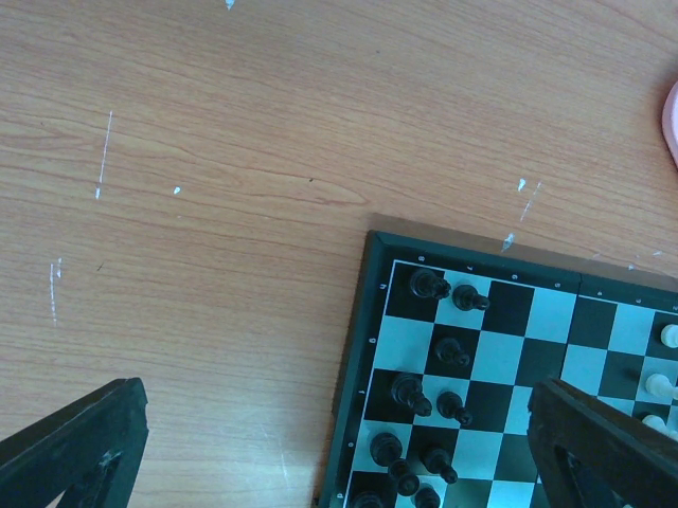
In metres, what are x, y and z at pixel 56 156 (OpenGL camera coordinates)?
(-0.145, 0.052, -0.213)

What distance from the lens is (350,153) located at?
24.4cm

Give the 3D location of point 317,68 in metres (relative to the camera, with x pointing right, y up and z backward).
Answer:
(-0.010, 0.108, -0.236)

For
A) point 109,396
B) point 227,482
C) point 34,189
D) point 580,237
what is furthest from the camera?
point 580,237

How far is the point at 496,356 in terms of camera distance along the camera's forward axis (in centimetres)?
25.7

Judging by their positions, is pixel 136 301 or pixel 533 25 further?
pixel 533 25

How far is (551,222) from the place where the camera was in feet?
0.904

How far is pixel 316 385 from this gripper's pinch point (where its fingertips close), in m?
0.163

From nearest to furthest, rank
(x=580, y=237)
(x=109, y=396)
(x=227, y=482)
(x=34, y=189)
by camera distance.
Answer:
(x=109, y=396) → (x=34, y=189) → (x=227, y=482) → (x=580, y=237)

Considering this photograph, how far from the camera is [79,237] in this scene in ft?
0.716

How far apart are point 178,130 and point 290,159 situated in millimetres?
63

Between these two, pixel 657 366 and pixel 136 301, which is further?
pixel 657 366

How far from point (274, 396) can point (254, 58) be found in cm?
19.5

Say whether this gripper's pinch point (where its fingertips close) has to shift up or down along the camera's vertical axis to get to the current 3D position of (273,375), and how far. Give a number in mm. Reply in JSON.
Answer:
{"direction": "down", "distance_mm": 36}

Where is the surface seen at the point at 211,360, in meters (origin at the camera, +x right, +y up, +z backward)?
(-0.071, -0.060, -0.237)

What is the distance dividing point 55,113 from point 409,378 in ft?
0.785

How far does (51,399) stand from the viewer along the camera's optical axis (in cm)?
22.2

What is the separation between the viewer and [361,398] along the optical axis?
241mm

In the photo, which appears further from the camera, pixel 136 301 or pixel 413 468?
pixel 413 468

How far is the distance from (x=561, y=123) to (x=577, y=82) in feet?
0.096

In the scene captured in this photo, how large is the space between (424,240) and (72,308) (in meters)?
0.198

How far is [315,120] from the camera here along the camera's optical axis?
0.238 metres

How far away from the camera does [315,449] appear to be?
10.03 inches

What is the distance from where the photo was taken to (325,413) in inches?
10.02

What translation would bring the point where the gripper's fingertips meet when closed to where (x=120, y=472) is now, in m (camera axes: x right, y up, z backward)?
(-0.045, -0.010, 0.011)

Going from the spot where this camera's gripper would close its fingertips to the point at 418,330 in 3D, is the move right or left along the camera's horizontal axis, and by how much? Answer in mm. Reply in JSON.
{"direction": "right", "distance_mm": 49}

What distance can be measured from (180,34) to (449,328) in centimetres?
22.4
